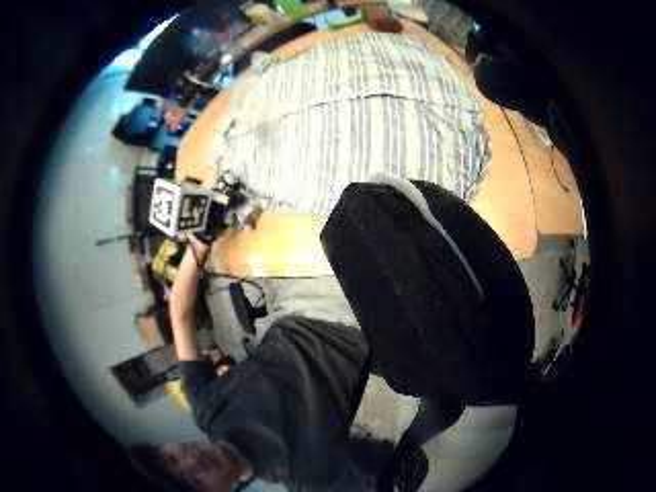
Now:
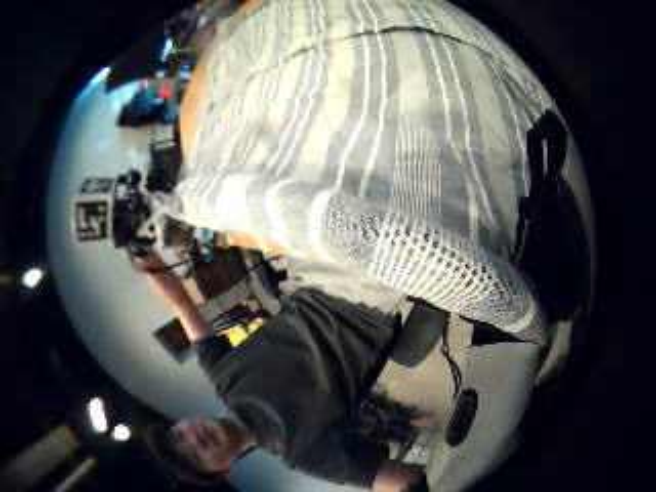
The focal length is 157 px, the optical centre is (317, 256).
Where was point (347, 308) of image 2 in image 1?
[328, 328]
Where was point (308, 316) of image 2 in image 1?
[293, 339]
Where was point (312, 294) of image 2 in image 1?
[295, 319]
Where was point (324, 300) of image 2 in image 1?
[308, 323]
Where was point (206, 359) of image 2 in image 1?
[191, 383]
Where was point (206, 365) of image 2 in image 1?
[189, 391]
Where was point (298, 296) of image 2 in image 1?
[281, 323]
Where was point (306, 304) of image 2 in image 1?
[290, 329]
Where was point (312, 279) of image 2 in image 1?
[293, 306]
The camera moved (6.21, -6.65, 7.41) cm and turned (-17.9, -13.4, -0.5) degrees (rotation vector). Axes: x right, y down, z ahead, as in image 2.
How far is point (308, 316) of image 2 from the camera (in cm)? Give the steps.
In image 1: (293, 339)
Lens distortion: small
Without the rotation = (293, 339) rotated by (17.9, 13.4, 0.5) degrees = (330, 283)
Shift in y = 283 - 316 = -33 px
Pixels from centre = 283 - 256 = 27 px
Depth = (focal length × move down - pixels from centre × move ahead) / shift = (157 × (-6.65) - 27 × 7.41) / (-33) = (-1044.05 - 200.07) / (-33) = -1244.12 / (-33) = 37.7 cm
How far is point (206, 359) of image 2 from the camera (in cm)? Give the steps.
In image 1: (191, 383)
Lens distortion: too large to triangulate
Depth ≈ 29.8 cm
